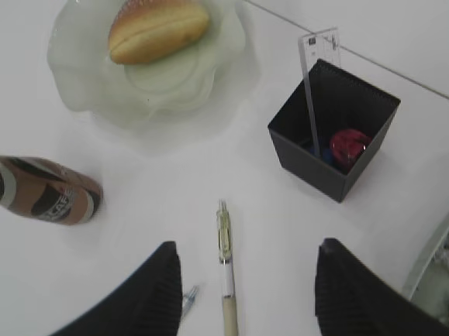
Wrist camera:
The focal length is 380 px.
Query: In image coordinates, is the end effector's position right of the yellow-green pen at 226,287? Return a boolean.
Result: True
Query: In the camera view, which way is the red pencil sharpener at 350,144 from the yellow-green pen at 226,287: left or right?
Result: right
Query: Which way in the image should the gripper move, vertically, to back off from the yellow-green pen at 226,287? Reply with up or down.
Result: up
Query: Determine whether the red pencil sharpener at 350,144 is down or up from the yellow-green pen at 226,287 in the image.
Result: up
